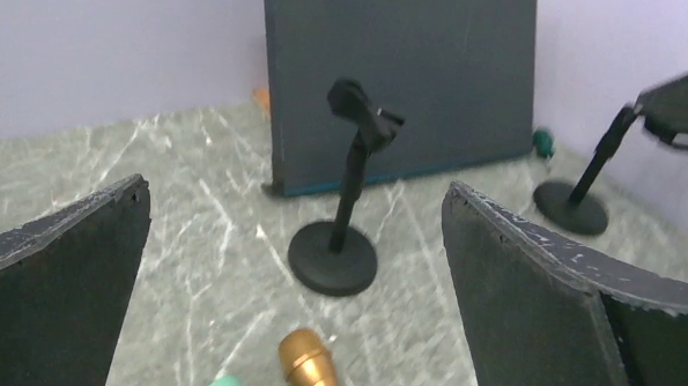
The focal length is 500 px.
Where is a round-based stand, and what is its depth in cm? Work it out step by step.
Location: (332, 273)
Opposite edges: (289, 247), (375, 271)
Size in pixels = √((375 − 289)² + (271 − 247)²) = 89 px
True size ≈ 10.7 cm
Depth = focal length × true size / size in pixels = 500 × 10.7 / 89 = 60.1 cm
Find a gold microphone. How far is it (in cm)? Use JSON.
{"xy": [304, 356], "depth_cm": 45.6}
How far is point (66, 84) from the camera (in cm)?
70.1
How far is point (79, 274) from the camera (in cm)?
10.4
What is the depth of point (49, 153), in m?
0.684
